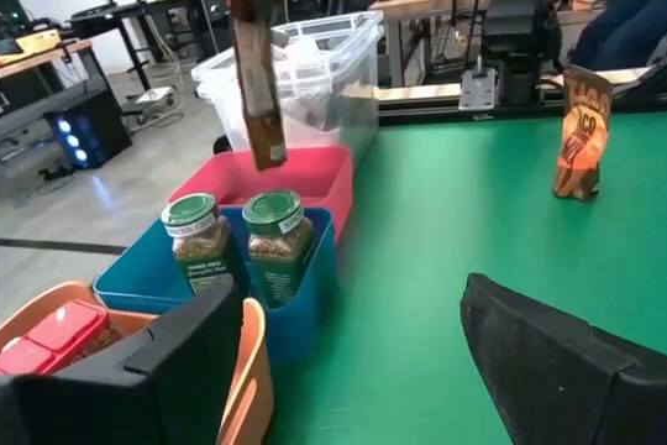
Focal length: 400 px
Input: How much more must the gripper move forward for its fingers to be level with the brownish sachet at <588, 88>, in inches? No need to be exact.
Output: 11
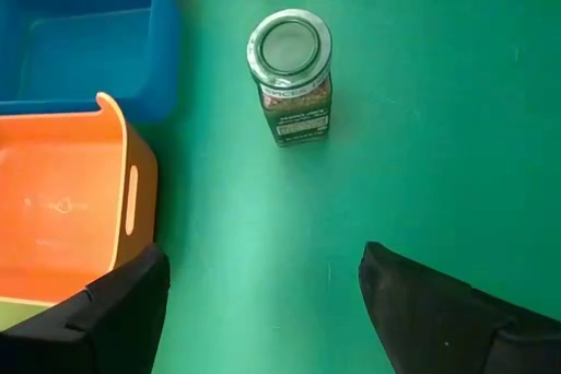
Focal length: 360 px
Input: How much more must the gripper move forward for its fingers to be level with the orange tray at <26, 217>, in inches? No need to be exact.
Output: 8
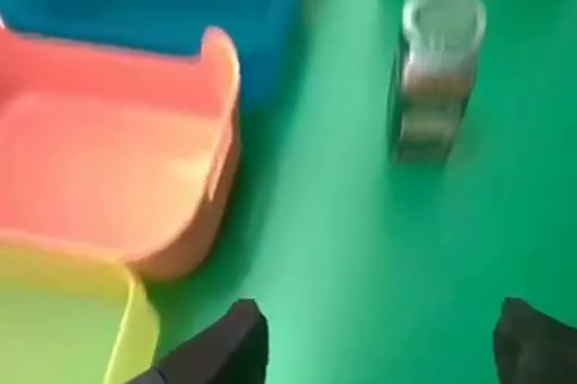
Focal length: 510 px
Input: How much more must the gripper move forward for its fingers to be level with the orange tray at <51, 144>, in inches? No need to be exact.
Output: 10
